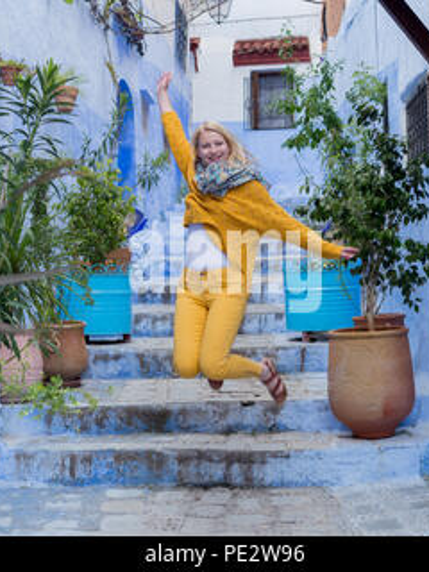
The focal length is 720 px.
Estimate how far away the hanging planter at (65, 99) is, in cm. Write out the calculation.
Edge pixels: (66, 85), (66, 113)
True size ≈ 22.3 cm
Size in the image = 113 - 85 = 28 px
Depth = focal length * true size / size in the image = 720 * 22.3 / 28 = 573.4 cm
